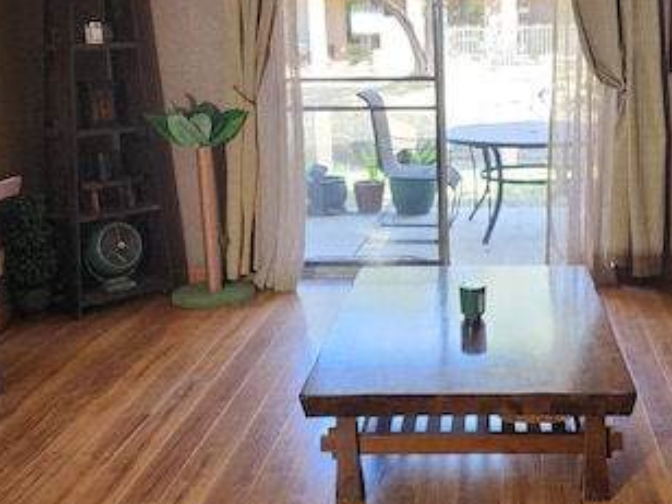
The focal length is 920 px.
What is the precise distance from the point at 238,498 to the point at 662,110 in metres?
2.96

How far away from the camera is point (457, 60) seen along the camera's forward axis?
492 centimetres

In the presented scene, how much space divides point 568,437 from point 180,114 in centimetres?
282

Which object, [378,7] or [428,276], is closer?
[428,276]

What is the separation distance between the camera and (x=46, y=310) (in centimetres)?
493

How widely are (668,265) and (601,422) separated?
2.46m

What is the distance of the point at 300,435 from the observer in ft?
11.0

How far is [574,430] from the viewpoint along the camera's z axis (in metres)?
2.83

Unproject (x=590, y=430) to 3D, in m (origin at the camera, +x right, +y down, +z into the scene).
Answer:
(0.75, 0.53, 2.66)

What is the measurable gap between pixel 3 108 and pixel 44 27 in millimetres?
457

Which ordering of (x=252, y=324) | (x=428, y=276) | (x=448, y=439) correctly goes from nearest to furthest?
(x=448, y=439), (x=428, y=276), (x=252, y=324)

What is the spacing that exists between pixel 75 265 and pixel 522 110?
252 cm

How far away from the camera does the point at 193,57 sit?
16.6 feet

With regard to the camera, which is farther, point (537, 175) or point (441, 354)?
point (537, 175)

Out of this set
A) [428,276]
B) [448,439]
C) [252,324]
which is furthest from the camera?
[252,324]

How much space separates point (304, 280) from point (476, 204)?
117cm

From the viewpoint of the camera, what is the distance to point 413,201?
521 cm

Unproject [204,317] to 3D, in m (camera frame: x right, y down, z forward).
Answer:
(-0.65, 0.32, 4.76)

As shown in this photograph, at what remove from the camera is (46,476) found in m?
3.18

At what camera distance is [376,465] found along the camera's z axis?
10.1 ft

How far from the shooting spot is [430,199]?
5.17 m

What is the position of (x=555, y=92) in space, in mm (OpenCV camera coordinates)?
(1145, -832, 4666)

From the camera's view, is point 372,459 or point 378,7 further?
point 378,7
